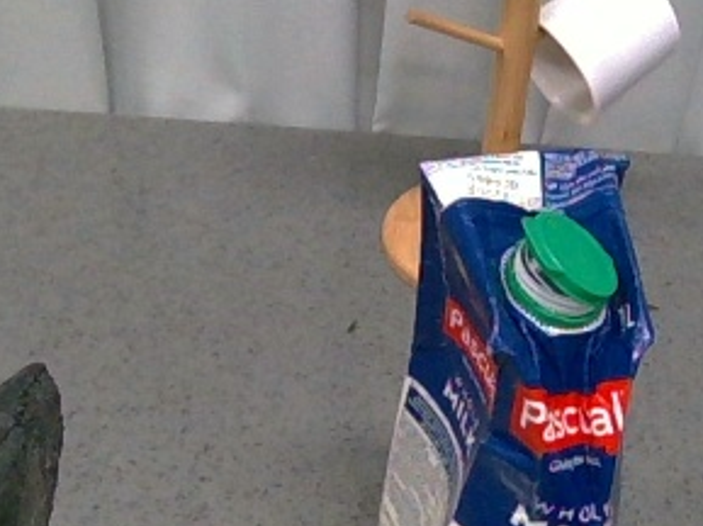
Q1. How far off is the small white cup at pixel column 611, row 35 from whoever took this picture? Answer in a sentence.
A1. The small white cup at pixel column 611, row 35 appears at a camera distance of 51.0 cm.

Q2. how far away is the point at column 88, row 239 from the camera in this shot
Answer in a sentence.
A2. Relative to the camera, the point at column 88, row 239 sits at a depth of 59.1 cm.

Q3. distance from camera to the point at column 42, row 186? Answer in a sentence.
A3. The range from the camera to the point at column 42, row 186 is 63.6 cm.

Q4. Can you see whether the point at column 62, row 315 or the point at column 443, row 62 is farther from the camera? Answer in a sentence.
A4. Out of the point at column 62, row 315 and the point at column 443, row 62, the one further from the camera is the point at column 443, row 62.

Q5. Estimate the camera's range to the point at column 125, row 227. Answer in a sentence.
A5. In camera coordinates, the point at column 125, row 227 has a depth of 60.5 cm.

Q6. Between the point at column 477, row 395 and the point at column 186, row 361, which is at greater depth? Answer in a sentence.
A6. Seen from the camera, of the point at column 477, row 395 and the point at column 186, row 361 the further one is the point at column 186, row 361.

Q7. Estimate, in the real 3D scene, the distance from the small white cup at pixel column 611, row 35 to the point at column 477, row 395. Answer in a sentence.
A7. The 3D distance between the small white cup at pixel column 611, row 35 and the point at column 477, row 395 comes to 28.3 cm.

